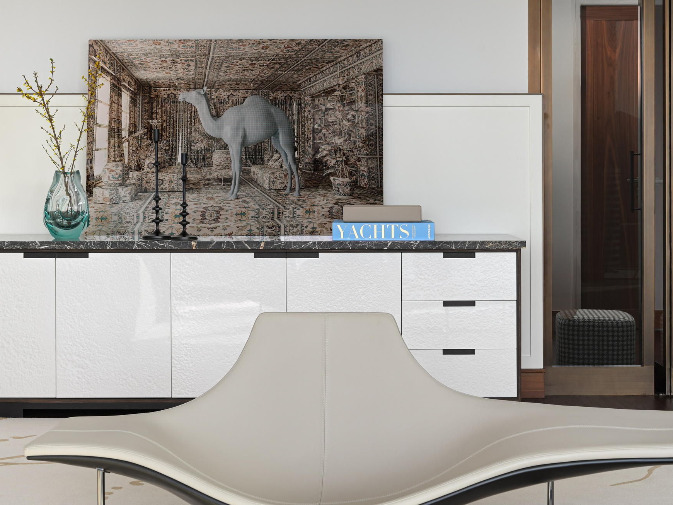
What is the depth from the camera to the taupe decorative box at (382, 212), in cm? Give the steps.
Edges: (343, 213), (421, 213)
True span across the line of sight ≈ 33.8 cm
Span in the image = 421 − 343 = 78 px
Focal length ≈ 1100 px
Depth = focal length × true span / span in the image = 1100 × 33.8 / 78 = 476.7 cm
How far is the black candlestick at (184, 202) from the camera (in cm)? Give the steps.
Edges: (186, 153), (180, 240)
True span across the line of sight ≈ 37.5 cm
Span in the image = √((186 − 180)² + (240 − 153)²) = 87 px
Depth = focal length × true span / span in the image = 1100 × 37.5 / 87 = 474.1 cm
